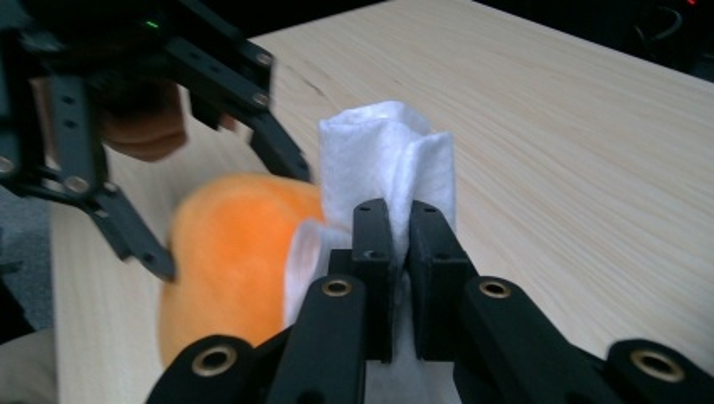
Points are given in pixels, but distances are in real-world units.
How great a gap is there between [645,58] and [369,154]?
6.162 ft

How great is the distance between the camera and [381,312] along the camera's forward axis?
7.6 cm

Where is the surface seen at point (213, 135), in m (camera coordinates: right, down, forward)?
(-0.138, -0.066, 0.353)

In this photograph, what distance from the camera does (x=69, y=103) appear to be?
13.7 cm

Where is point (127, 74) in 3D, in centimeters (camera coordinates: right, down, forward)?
(-9.7, -5.5, 15.4)

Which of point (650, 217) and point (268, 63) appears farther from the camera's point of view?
point (650, 217)

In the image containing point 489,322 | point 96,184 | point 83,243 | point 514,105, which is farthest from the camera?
point 514,105

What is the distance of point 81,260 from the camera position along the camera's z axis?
25.5 centimetres

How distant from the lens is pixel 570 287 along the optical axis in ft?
0.725

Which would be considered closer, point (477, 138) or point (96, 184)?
point (96, 184)

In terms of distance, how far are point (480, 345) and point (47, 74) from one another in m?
0.177

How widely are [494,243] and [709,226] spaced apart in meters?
0.148

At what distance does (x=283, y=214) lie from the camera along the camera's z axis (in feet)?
0.369

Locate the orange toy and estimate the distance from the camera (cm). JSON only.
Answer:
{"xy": [231, 253], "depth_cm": 10.6}

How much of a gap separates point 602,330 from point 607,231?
3.09 inches

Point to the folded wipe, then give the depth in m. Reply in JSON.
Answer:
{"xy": [388, 172], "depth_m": 0.107}

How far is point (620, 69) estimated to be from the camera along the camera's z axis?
40.3 centimetres

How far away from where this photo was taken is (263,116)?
0.161 meters

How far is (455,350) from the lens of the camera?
0.252 ft
